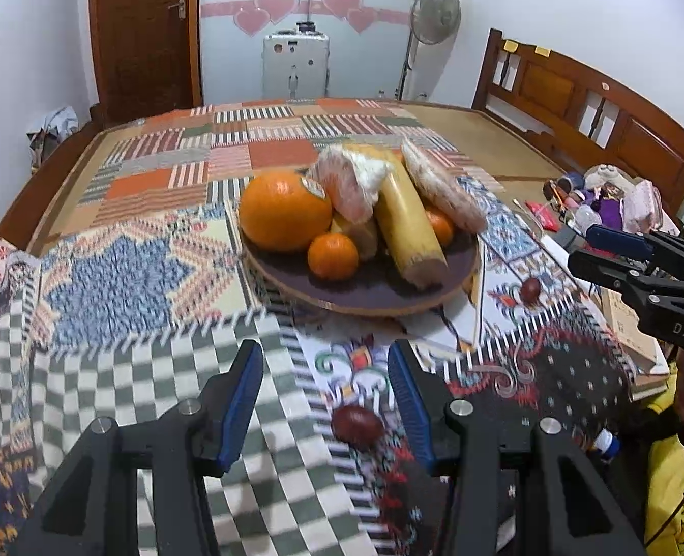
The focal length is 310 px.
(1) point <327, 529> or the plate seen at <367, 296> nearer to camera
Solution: point <327, 529>
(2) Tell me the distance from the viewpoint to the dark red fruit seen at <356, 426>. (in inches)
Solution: 5.7
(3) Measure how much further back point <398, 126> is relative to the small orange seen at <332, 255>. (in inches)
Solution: 32.5
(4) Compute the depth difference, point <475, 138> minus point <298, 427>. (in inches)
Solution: 36.7
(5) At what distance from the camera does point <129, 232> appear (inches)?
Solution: 10.0
